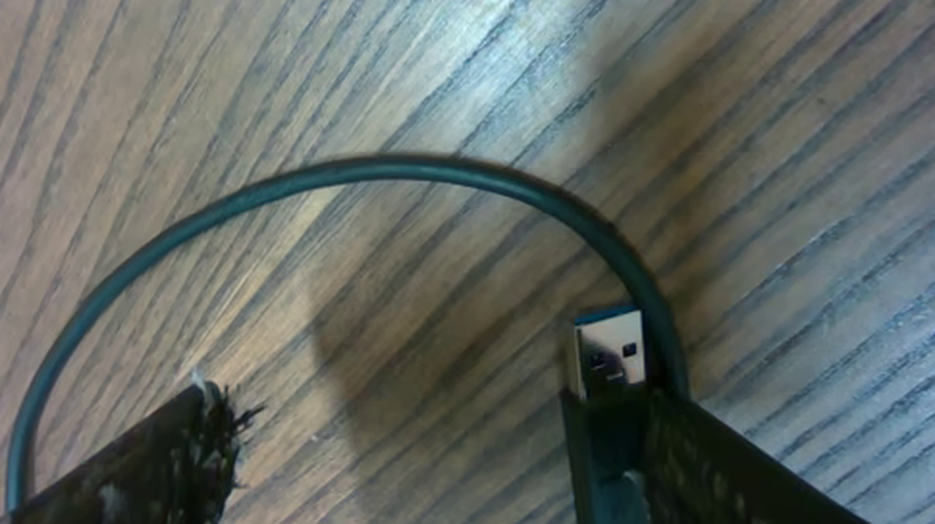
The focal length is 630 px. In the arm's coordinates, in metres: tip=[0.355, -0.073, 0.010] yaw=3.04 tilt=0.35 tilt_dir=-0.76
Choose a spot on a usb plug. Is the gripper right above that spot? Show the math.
Usb plug: at (617, 349)
Going straight down, the gripper lands at: (474, 357)
Offset right in the picture ~ 0.025 m
Offset up in the picture ~ 0.008 m
Picture right, in the arm's axes = (cos(yaw), sin(yaw)) = (cos(3.04), sin(3.04)) = (-0.995, 0.101)
Picture up, in the arm's axes = (-sin(yaw), cos(yaw)) = (-0.101, -0.995)
Move = offset right * picture right + offset up * picture up = 0.025 * (-0.995, 0.101) + 0.008 * (-0.101, -0.995) = (-0.026, -0.005) m
Target = tip + move = (0.355, -0.073) + (-0.026, -0.005) = (0.329, -0.078) m
Distance to move = sqrt((-0.026)**2 + (-0.005)**2) = 0.026 m
Lined up (within 0.02 m)? 0.026 >= 0.02, so no
